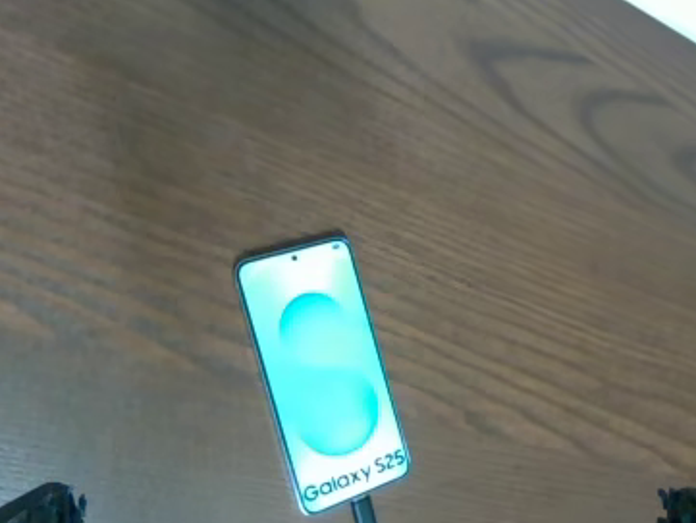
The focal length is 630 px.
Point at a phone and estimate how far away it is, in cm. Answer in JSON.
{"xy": [299, 290], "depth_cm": 35.3}
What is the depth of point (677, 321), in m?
0.487
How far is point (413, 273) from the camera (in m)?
0.393
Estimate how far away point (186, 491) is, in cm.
32.8
